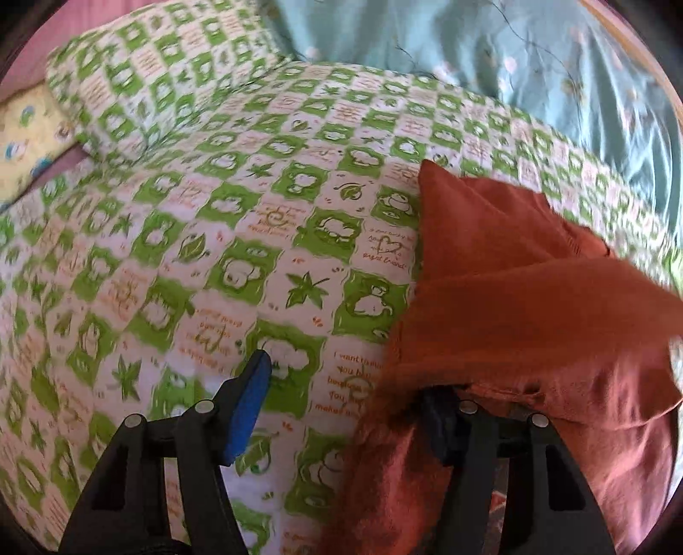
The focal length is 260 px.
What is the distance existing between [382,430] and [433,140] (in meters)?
0.290

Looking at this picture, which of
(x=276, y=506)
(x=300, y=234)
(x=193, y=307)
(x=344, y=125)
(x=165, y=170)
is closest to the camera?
(x=276, y=506)

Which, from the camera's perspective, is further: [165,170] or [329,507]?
[165,170]

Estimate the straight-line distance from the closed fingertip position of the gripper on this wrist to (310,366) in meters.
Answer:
0.014

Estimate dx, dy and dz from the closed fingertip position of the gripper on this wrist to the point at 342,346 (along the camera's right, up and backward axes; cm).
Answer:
(0.3, 0.4, -0.3)

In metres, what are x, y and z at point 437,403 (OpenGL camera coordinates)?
(0.036, -0.041, -0.082)

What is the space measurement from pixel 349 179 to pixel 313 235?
0.233 feet

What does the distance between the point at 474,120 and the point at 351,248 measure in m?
0.301

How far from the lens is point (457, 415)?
7.2cm

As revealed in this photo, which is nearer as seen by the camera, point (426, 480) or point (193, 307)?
point (426, 480)

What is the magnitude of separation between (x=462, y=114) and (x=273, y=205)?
30.8 cm

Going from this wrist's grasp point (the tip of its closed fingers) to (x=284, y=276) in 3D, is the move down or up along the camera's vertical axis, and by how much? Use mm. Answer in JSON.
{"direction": "up", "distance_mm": 41}

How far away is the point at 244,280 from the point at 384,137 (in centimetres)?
21.4

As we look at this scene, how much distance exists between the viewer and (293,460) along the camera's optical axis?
99 millimetres

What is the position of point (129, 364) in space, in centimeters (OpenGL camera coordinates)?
(-11.4, -4.3, -10.8)

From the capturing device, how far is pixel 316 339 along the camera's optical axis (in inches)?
5.29

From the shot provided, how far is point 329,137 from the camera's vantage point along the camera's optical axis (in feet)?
0.792

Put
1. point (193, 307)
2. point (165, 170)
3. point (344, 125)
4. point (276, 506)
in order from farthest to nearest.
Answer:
point (344, 125)
point (165, 170)
point (193, 307)
point (276, 506)

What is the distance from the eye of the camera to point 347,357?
5.15 inches

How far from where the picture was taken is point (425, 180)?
19.7 cm

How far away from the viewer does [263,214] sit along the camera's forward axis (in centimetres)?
17.8

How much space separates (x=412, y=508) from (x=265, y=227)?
185mm

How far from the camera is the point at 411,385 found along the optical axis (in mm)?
92

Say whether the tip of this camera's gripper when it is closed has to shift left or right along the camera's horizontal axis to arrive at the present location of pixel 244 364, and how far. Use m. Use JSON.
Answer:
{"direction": "left", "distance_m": 0.045}

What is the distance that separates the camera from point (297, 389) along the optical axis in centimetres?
11.9

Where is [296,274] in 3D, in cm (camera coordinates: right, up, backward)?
(-2.4, 0.7, -15.5)
